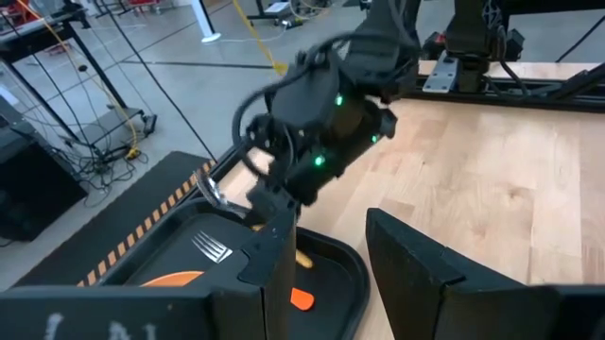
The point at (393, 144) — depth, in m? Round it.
0.56 m
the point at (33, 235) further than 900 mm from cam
Yes
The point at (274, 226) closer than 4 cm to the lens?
No
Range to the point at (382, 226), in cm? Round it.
9 cm
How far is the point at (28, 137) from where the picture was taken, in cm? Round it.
193 cm
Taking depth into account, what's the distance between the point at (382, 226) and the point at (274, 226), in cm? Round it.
3 cm
